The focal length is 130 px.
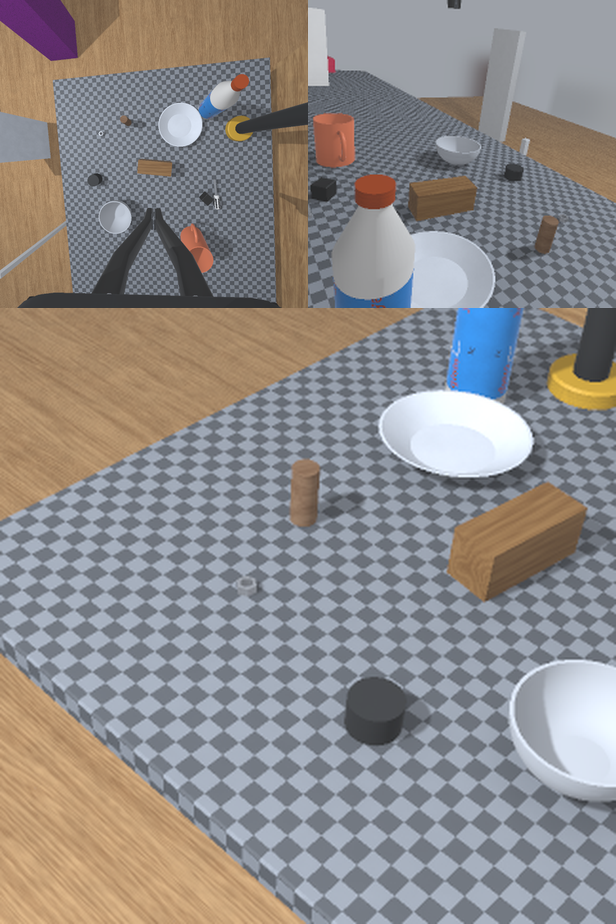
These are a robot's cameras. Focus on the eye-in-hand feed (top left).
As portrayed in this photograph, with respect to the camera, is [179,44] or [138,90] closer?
[138,90]

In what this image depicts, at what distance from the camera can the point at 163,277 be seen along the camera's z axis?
0.507 m

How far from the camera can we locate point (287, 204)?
0.495m

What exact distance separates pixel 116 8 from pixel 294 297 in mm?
2535

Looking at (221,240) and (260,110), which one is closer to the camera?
(260,110)

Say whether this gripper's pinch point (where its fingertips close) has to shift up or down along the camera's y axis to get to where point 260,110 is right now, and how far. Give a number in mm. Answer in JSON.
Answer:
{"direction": "up", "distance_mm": 225}

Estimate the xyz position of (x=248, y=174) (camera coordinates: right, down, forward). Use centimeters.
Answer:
(35.2, 7.5, 46.9)

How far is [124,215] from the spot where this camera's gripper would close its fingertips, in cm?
42.0

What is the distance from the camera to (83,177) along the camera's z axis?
0.509 meters

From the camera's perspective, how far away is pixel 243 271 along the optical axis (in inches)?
19.17

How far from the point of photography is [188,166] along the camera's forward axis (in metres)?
0.482

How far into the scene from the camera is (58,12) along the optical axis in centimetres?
117.6

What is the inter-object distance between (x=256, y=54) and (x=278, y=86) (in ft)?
4.154

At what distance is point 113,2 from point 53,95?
1.226m

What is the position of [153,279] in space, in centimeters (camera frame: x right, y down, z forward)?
(-0.1, 50.7, 51.0)

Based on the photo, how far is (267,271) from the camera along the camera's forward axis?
1.579 ft

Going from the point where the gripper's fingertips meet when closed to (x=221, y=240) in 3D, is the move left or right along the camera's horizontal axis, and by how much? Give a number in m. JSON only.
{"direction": "right", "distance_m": 0.261}

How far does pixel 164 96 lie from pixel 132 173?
1.052ft

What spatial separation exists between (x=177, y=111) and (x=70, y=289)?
2.436 metres

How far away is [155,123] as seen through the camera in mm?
482

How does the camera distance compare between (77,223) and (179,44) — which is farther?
(179,44)

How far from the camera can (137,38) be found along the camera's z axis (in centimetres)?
138.7

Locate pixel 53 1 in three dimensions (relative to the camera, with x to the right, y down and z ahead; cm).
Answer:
(-90.3, -136.5, 112.6)

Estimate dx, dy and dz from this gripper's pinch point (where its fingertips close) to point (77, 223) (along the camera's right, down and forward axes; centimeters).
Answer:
(-31.6, 22.3, 37.9)

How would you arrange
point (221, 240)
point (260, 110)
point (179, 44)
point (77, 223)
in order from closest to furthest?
point (260, 110) < point (221, 240) < point (77, 223) < point (179, 44)

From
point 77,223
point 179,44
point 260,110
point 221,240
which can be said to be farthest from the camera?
point 179,44

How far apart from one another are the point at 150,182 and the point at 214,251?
366mm
